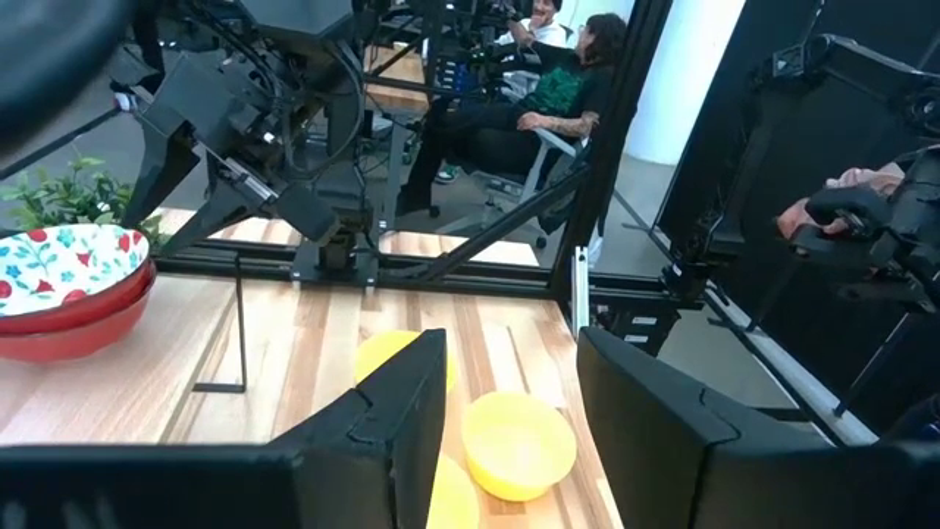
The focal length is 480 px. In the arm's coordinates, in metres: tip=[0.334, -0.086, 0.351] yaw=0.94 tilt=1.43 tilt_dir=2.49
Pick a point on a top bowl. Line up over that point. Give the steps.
Top bowl: at (63, 262)
Spot straight below the gripper: below the picture
Offset right in the picture ≈ -0.312 m
Offset up in the picture ≈ 0.235 m
Picture right, in the arm's axes = (cos(yaw), sin(yaw)) = (cos(0.94), sin(0.94)) = (0.590, 0.808)
Picture up, in the arm's axes = (-sin(yaw), cos(yaw)) = (-0.808, 0.590)
Move = offset right × picture right + offset up × picture up = -0.312 × (0.590, 0.808) + 0.235 × (-0.808, 0.590) = (-0.374, -0.113) m
New position = tip + move = (0.334, -0.086) + (-0.374, -0.113) = (-0.040, -0.199) m
Distance to move = √((-0.374)² + (-0.113)²) = 0.391 m
Lined up before moving (within 0.02 m)? 0.391 ≥ 0.02, so no
